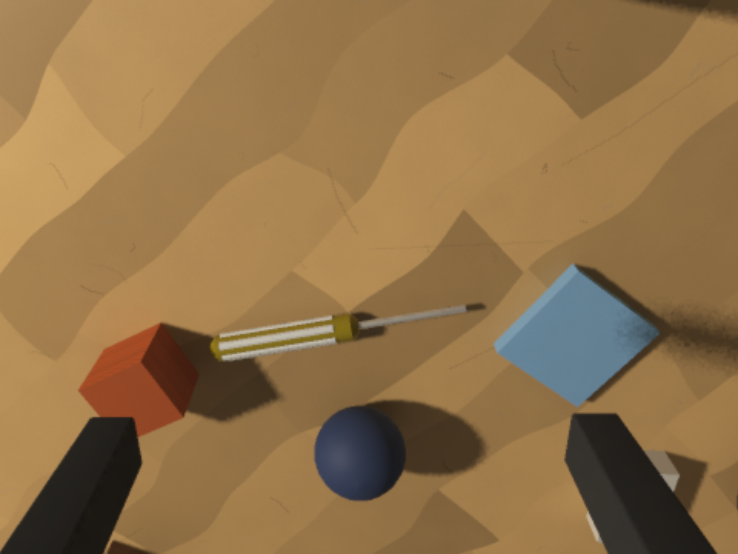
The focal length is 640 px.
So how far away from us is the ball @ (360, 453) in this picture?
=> about 10.2 in
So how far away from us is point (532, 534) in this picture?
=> about 13.0 in
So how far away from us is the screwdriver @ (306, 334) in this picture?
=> about 10.3 in
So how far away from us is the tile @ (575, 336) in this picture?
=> about 10.6 in
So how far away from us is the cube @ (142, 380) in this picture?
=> about 9.7 in
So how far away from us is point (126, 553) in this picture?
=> about 12.7 in
